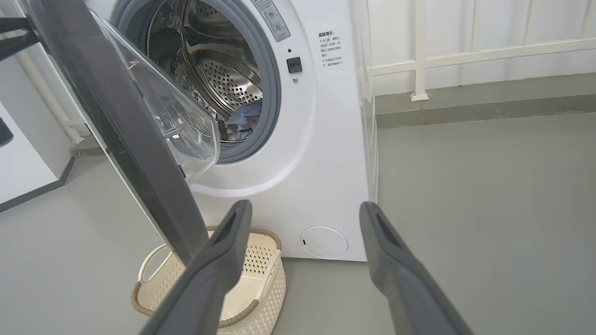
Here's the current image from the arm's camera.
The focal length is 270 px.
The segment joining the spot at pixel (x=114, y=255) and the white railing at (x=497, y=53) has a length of 1.503 m.
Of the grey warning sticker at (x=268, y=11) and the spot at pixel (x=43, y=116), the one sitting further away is the spot at pixel (x=43, y=116).
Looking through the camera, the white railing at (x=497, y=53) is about 0.996 m away.
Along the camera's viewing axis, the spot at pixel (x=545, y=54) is 1.011 m out.
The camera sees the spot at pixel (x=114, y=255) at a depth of 0.807 m.
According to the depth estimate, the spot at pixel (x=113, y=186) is 1.259 m from the camera.
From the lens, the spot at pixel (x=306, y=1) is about 0.344 m away.
